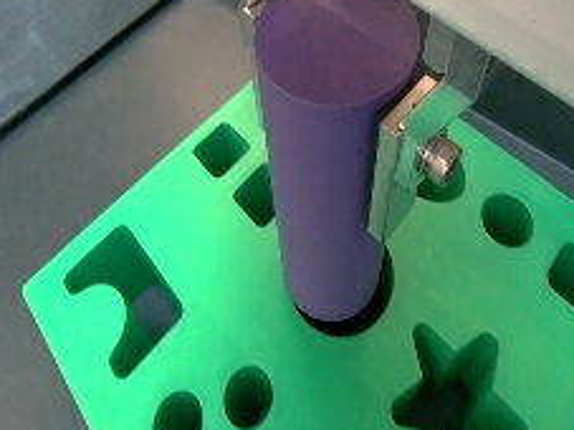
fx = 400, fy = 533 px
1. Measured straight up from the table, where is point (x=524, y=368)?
0.049 m
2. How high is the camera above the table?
0.218 m
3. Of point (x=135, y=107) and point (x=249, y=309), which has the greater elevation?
point (x=249, y=309)
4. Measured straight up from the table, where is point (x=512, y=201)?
0.046 m
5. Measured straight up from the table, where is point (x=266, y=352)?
0.049 m
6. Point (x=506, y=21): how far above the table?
0.175 m
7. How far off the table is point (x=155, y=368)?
0.048 m
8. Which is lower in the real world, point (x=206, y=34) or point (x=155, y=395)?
point (x=206, y=34)
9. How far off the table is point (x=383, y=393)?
0.048 m
